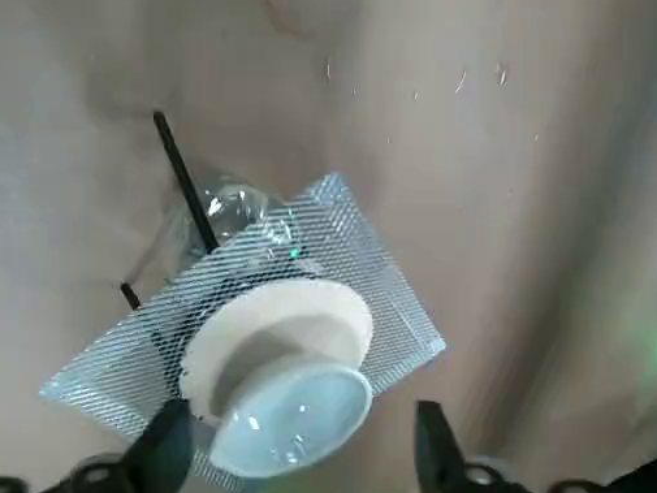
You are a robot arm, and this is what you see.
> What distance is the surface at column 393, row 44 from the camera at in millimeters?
297
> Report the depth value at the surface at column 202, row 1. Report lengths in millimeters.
244
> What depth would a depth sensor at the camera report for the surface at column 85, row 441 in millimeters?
356
